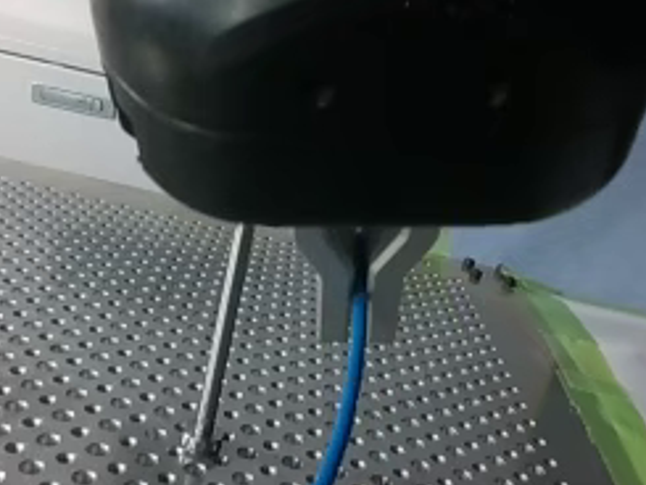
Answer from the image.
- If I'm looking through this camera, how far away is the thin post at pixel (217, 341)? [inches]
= 12.6
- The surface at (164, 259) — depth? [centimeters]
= 55.1
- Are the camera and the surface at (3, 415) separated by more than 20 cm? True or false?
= True
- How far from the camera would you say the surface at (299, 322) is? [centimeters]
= 49.8
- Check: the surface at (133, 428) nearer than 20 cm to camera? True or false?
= False
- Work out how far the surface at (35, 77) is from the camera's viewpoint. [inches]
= 44.5
